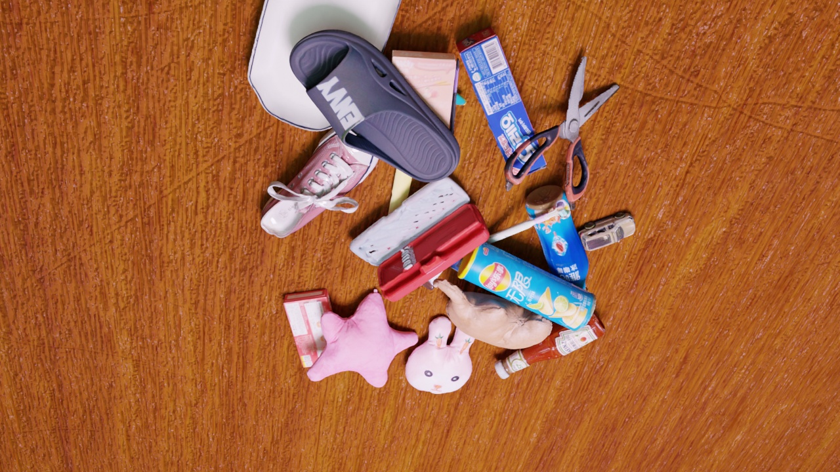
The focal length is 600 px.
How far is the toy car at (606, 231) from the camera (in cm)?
97.5
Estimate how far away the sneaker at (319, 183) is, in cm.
88.4
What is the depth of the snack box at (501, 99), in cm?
84.7
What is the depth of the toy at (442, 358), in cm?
109.1
